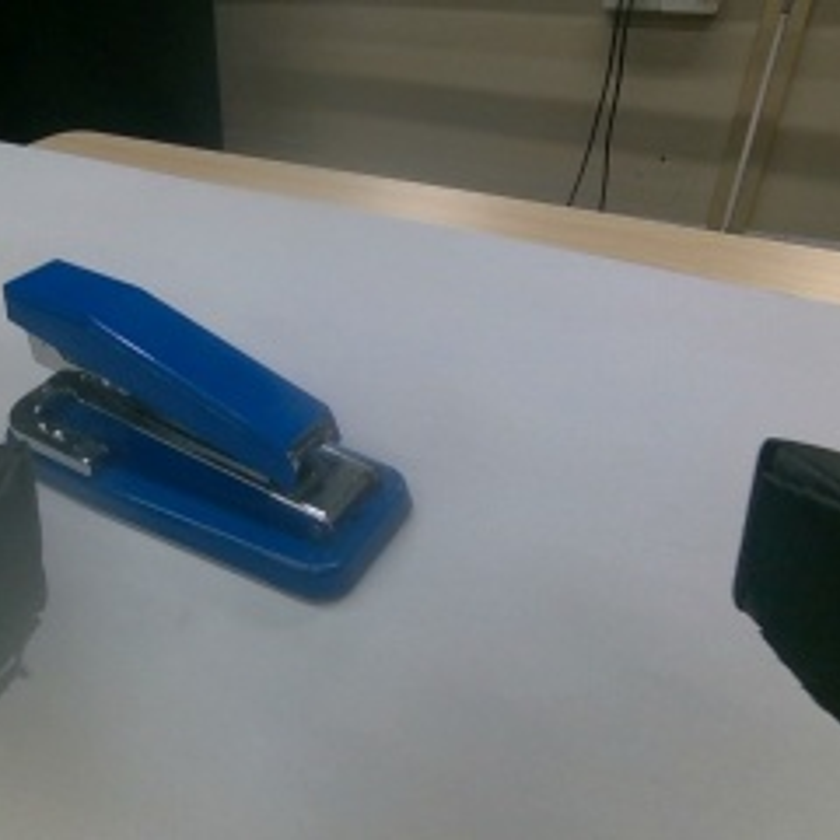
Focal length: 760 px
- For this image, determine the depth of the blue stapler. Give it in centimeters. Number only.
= 22.2
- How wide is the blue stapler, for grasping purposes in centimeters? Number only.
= 5.8
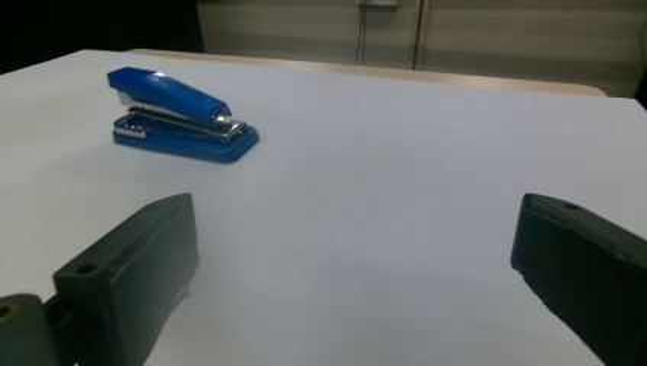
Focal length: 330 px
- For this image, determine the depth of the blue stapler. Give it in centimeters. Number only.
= 27.7
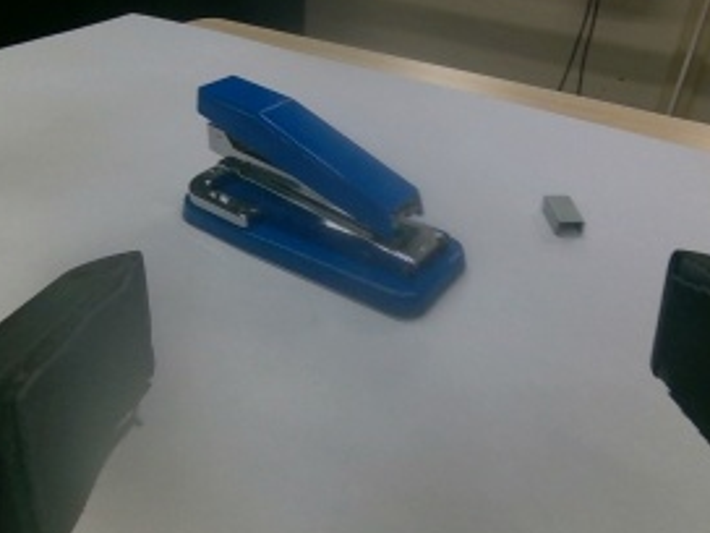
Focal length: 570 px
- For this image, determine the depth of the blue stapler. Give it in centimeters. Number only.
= 24.4
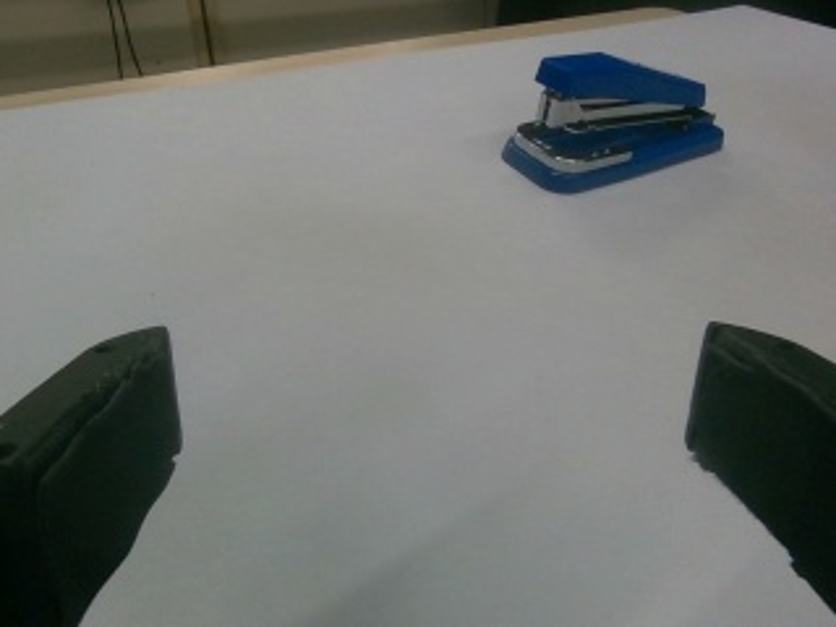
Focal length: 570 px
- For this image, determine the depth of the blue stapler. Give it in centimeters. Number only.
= 30.7
